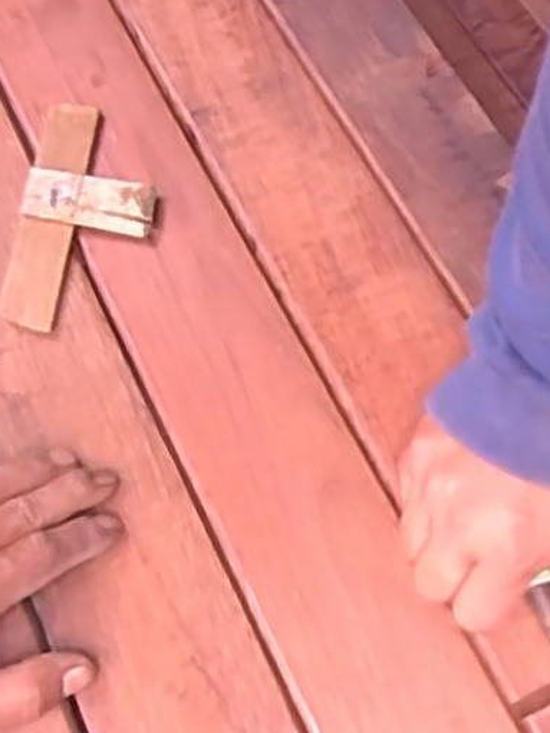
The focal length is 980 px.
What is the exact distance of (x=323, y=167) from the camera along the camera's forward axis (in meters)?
0.589

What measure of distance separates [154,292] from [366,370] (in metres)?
0.126

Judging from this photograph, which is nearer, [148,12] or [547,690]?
[547,690]

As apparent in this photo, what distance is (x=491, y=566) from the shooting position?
1.483 ft

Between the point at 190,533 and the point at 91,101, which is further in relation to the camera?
the point at 91,101

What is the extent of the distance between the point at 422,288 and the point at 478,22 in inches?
29.19

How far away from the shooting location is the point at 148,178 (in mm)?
574

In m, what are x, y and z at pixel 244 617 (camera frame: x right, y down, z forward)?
(-0.015, 0.121, 0.478)

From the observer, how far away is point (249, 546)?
1.597ft

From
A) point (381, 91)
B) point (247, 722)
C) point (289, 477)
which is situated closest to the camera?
point (247, 722)

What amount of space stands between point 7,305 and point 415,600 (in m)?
0.262

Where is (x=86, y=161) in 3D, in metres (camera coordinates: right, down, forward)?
(-0.113, -0.123, 0.576)

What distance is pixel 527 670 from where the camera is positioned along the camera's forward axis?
48.0 cm

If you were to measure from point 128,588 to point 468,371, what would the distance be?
196 millimetres

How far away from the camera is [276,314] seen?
0.546 meters

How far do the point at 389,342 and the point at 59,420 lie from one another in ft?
0.605

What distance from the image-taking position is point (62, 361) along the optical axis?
519 mm

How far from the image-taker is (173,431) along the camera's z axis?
510mm

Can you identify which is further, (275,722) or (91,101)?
(91,101)

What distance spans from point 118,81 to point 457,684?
1.302 feet

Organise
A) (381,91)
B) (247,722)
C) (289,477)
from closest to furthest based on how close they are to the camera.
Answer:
(247,722) → (289,477) → (381,91)

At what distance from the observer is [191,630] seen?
47.2 cm

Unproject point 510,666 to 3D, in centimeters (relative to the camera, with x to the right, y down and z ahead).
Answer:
(11.3, 14.3, 48.1)
